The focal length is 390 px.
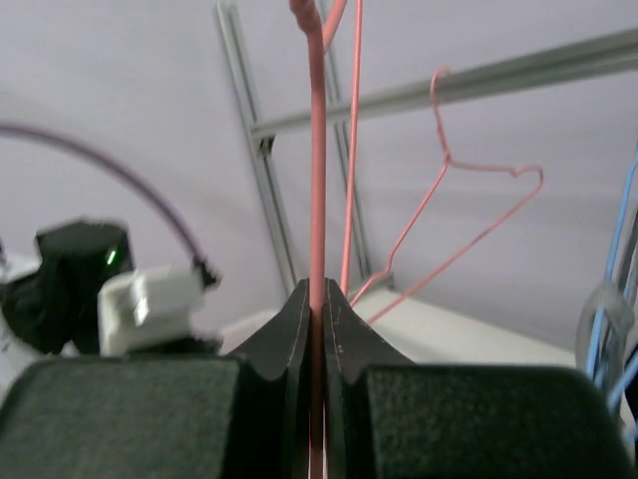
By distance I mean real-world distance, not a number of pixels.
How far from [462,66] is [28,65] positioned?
0.75 meters

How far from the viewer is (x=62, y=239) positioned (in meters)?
0.28

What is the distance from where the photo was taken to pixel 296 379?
0.213ft

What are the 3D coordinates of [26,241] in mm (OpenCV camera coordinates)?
(-524, -4, 687)

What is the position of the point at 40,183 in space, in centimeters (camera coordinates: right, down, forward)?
(-49.7, -10.9, 68.3)

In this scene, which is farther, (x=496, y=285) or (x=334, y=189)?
(x=334, y=189)

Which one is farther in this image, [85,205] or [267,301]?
[267,301]

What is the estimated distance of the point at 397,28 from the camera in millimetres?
793

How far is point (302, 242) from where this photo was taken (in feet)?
3.38

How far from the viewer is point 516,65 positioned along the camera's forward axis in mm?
362

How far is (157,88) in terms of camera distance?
0.76 m

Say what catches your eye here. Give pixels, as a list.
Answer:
- hanger wire (317, 181)

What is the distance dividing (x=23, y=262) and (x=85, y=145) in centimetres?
42.9

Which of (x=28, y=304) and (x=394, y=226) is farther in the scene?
(x=394, y=226)

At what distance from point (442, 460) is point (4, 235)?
0.85 meters

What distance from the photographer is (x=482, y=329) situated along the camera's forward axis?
0.83 m

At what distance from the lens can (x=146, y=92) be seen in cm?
74.8

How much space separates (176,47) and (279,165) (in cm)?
32.8
